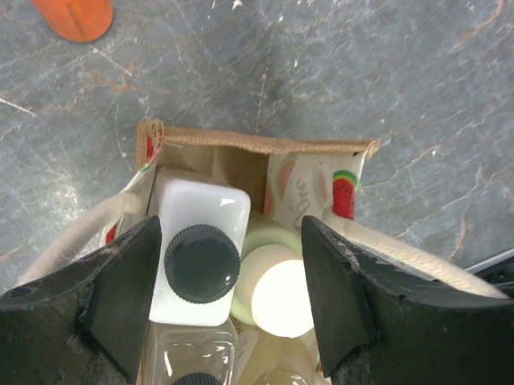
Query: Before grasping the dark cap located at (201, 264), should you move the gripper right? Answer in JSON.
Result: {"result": false}
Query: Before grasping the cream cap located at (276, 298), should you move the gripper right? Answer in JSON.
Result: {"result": true}
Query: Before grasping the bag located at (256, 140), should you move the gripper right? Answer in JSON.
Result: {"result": true}
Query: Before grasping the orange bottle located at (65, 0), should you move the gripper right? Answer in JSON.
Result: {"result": false}
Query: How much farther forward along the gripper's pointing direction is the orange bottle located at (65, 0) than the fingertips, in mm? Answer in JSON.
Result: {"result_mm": 142}
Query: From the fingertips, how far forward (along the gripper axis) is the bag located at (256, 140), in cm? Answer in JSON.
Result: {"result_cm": 6.8}
